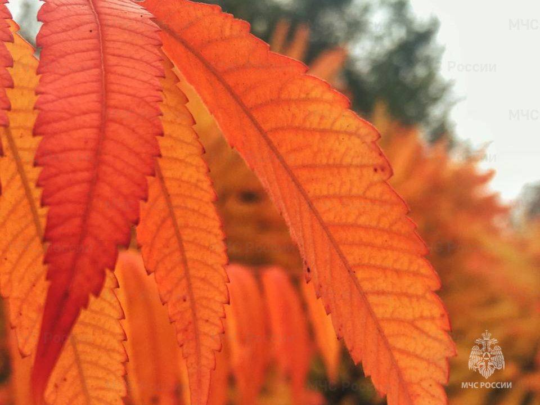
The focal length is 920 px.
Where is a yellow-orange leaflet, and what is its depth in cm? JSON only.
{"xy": [323, 331], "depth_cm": 44.2}
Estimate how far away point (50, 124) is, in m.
0.232
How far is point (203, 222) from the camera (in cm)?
26.3
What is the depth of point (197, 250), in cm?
26.3
